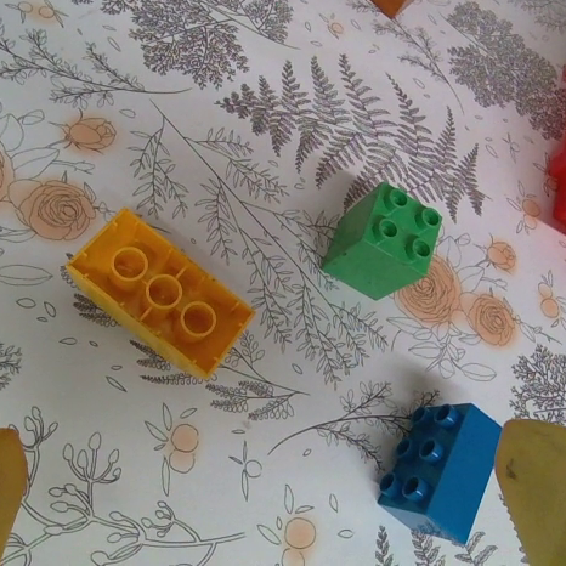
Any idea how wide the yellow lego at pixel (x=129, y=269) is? Around 3.3 centimeters across.
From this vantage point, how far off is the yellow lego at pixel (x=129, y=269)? It's roughly 17.9 centimeters from the lens.
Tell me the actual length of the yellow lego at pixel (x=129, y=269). 6.3 centimeters end to end.
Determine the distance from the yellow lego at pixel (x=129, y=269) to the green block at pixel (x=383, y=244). I'd say 10.0 centimeters.
